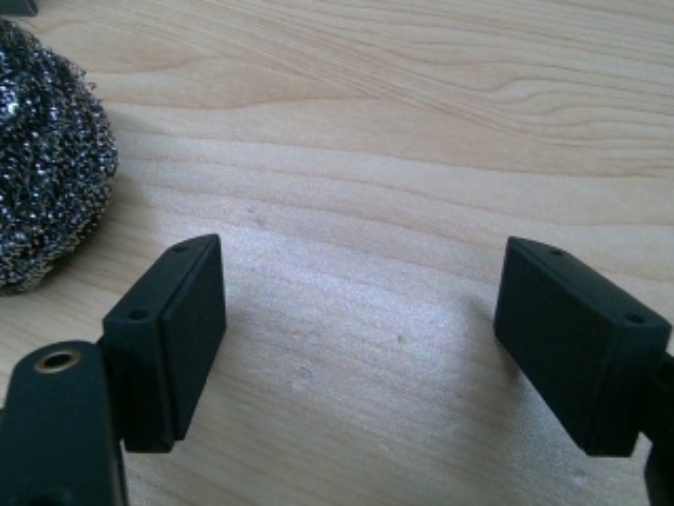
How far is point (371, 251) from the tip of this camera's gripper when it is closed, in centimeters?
0.9

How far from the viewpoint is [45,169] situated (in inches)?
3.45

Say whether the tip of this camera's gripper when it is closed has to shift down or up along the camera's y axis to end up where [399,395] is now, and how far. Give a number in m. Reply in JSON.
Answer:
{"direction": "down", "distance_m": 0.025}

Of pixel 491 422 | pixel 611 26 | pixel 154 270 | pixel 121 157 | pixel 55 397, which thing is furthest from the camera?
pixel 611 26

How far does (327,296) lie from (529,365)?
0.05m

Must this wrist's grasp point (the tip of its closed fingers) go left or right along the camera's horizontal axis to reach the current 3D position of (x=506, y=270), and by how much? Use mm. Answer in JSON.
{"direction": "right", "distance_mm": 28}

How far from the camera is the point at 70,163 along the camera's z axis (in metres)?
0.09

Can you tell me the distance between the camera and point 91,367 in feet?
0.20

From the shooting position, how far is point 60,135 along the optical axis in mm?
90

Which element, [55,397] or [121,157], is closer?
[55,397]

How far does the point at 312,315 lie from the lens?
109 mm

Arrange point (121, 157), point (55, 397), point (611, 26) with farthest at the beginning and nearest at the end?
point (611, 26) → point (121, 157) → point (55, 397)

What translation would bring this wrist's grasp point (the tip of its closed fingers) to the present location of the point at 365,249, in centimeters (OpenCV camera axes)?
(0.2, -0.7, 0.5)

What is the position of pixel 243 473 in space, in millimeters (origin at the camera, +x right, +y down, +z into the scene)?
(-19, 45, 92)

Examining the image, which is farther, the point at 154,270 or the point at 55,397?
the point at 154,270

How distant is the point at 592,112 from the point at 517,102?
0.02 meters

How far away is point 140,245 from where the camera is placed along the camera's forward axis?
116mm

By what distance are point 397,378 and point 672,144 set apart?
0.11 m

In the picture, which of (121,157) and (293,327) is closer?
(293,327)

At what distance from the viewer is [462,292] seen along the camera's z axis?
11.4cm

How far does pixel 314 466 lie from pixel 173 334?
1.81 inches

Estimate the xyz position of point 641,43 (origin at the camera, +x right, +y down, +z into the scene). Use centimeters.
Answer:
(10.5, -7.3, 16.0)

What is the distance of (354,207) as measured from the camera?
0.406 ft

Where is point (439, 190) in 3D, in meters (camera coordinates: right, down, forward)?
(0.028, -0.017, 0.128)

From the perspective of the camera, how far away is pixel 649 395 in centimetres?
6.6

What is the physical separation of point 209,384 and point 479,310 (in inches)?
2.57

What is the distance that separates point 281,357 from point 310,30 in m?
0.11
